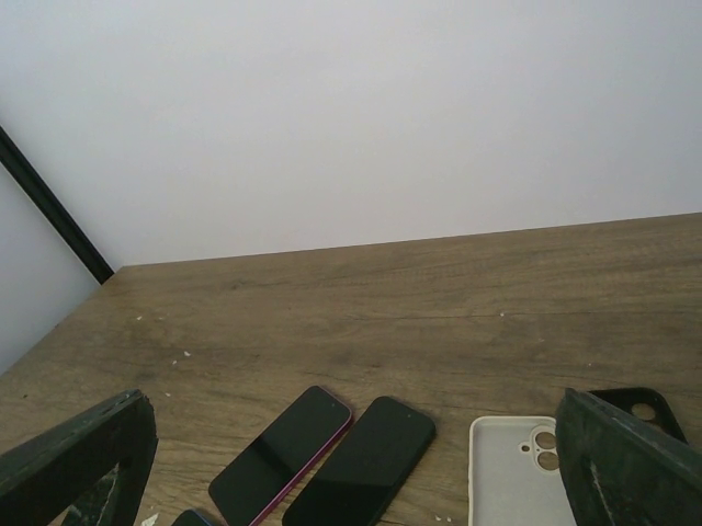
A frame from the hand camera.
The pink-edged phone seen at [283, 454]: offset from the fingertips, in the hand frame? Answer in mm. Count right and up and forward as positive.

[-67, -267, +220]

